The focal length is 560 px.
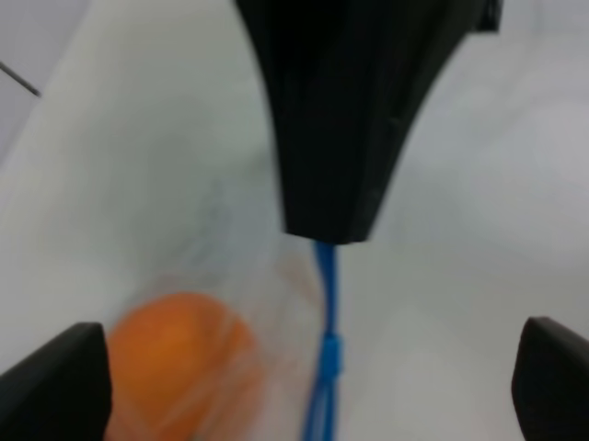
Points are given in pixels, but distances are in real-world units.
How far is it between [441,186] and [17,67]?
1.297 ft

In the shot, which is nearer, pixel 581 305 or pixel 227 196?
pixel 581 305

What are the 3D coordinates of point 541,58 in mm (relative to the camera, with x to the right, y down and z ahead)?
(151, -97, 343)

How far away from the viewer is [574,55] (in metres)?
0.33

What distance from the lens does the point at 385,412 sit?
286 mm

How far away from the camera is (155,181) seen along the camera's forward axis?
0.42 meters

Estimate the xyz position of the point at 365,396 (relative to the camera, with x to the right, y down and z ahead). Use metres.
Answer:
(0.038, 0.093, 0.293)

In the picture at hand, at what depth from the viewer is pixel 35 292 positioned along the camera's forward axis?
418 millimetres

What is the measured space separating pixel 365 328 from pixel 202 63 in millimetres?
260

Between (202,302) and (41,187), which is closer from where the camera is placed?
(202,302)

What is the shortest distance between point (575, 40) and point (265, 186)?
0.686 ft

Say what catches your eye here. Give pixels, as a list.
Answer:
- blue zipper strip (330, 355)

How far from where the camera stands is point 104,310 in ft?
1.26

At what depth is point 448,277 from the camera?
30.7 centimetres

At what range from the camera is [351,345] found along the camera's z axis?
12.20 inches

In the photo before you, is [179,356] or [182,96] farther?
[182,96]

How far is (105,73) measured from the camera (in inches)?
19.77

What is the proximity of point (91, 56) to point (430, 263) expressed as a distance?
0.38 meters
